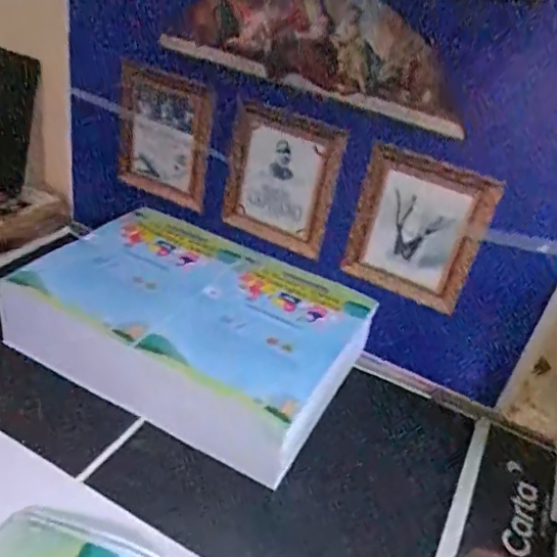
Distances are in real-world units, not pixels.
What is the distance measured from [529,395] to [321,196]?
0.306 m

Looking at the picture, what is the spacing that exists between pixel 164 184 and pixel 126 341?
0.930ft

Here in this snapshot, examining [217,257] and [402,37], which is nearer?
[402,37]

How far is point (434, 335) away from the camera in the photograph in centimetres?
63.7

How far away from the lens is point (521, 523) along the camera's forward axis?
1.680ft

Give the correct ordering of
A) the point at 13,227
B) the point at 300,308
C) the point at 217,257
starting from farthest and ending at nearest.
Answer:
the point at 13,227, the point at 217,257, the point at 300,308

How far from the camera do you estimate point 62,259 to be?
626mm

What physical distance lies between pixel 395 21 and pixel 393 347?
33.5cm

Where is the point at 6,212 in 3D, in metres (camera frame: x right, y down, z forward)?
(-0.338, -0.083, 0.723)

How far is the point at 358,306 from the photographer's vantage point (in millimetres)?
616

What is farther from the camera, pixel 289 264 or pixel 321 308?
pixel 289 264

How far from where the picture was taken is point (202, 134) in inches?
27.85

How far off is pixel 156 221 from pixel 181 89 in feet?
0.572

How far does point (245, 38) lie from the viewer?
642mm

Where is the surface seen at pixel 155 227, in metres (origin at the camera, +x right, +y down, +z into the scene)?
(-0.149, -0.062, 0.706)

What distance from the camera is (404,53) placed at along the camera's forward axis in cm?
55.9

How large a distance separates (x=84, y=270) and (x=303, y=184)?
0.254 metres

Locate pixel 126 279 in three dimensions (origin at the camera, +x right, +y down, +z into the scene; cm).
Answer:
(-15.9, 0.1, 60.9)

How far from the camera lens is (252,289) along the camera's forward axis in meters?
0.629

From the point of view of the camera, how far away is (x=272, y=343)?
561 mm

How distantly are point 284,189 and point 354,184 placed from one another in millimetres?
79

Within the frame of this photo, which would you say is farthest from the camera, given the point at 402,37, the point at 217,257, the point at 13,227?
the point at 13,227
